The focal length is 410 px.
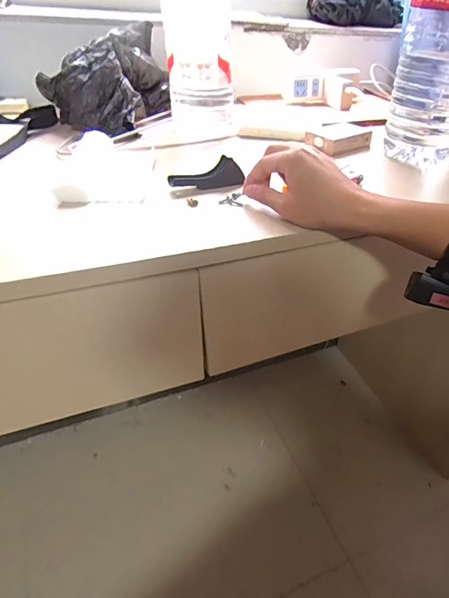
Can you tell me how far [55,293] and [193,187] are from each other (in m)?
0.193

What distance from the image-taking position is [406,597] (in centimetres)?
78.2

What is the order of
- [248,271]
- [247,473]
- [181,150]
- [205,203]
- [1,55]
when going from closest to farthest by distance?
1. [248,271]
2. [205,203]
3. [181,150]
4. [1,55]
5. [247,473]

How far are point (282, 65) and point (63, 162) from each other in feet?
1.724

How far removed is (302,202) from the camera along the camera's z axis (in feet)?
1.240

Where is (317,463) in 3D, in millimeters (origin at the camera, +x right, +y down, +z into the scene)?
(247, 420, 1021)

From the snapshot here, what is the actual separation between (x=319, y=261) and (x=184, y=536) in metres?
0.766

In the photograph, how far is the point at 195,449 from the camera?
1058 mm

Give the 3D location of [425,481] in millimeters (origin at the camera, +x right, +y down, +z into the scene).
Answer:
(496, 444, 929)

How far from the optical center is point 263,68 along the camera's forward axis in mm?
813

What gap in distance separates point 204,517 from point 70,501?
0.299m

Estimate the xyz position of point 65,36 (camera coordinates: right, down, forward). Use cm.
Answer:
(-24.4, -42.5, 71.9)

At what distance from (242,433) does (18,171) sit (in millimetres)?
817

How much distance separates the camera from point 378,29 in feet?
2.774

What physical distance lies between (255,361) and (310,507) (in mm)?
663

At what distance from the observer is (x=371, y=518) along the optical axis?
0.892 meters

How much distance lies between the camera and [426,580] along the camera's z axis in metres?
0.805

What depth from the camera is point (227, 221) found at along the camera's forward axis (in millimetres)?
426

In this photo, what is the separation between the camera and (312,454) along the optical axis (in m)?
1.041

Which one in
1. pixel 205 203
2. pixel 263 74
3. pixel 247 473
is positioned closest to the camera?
pixel 205 203

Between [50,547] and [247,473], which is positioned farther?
[247,473]

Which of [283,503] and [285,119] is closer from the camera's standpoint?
[285,119]

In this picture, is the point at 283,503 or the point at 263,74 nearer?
the point at 263,74
